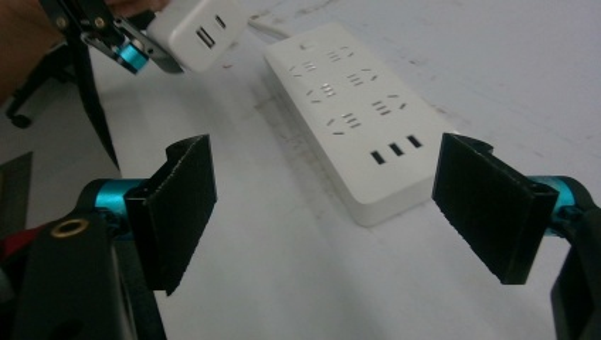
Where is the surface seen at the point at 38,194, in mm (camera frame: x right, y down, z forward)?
(-1036, 100, 1213)

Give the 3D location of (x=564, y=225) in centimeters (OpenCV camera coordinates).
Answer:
(6.5, 1.4, 7.5)

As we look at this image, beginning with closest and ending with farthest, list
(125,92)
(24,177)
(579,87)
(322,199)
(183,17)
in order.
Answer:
(183,17) → (322,199) → (579,87) → (125,92) → (24,177)

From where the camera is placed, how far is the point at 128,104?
1.174 ft

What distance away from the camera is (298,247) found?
0.210 m

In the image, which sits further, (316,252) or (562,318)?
(316,252)

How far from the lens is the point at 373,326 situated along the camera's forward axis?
0.565 feet

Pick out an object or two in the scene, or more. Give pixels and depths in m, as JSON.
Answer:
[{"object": "charger", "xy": [199, 23], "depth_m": 0.171}]

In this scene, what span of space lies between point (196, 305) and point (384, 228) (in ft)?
0.437

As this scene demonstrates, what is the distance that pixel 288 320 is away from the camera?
182 mm

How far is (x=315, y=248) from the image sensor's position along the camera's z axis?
20.7 centimetres

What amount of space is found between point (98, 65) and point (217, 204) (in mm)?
339

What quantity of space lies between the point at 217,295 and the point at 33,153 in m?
1.666

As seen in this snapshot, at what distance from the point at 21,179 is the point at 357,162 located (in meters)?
1.628

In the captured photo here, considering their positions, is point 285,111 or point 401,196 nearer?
point 401,196

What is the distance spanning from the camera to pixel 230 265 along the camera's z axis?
210 millimetres

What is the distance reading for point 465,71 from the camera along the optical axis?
0.938 feet

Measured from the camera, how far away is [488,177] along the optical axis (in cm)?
8.5
